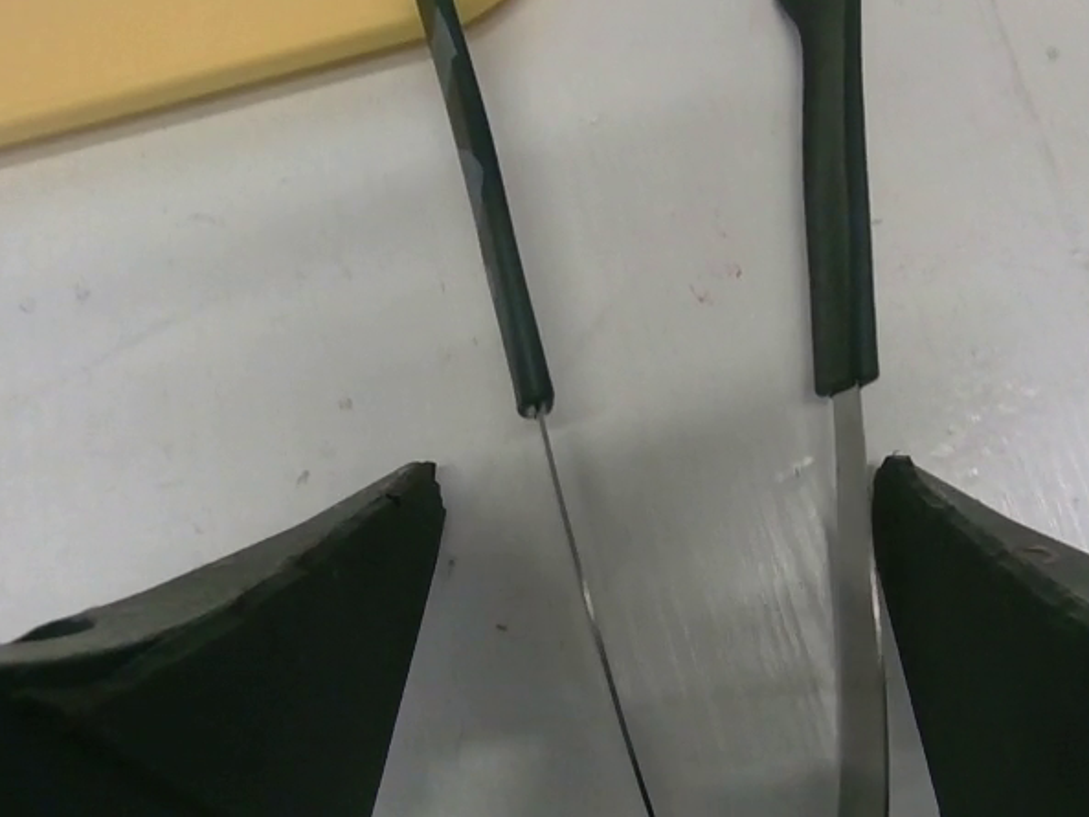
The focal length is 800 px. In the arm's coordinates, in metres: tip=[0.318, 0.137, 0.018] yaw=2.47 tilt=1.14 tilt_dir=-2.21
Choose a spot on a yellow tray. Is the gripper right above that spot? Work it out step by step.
Yellow tray: pixel (52, 32)
Where the gripper would land: (658, 483)
Gap right in the picture ≈ -0.145 m
Gap up in the picture ≈ 0.107 m
Picture right, in the arm's axes = (cos(yaw), sin(yaw)) = (cos(2.47), sin(2.47)) = (-0.783, 0.622)
Picture up, in the arm's axes = (-sin(yaw), cos(yaw)) = (-0.622, -0.783)
Move = gap right × picture right + gap up × picture up = -0.145 × (-0.783, 0.622) + 0.107 × (-0.622, -0.783) = (0.047, -0.174) m
Target = tip + move = (0.318, 0.137) + (0.047, -0.174) = (0.365, -0.037) m
Length of the move = √(0.047² + (-0.174)²) = 0.180 m
Lined up (within 0.02 m)? 0.180 ≥ 0.02, so no
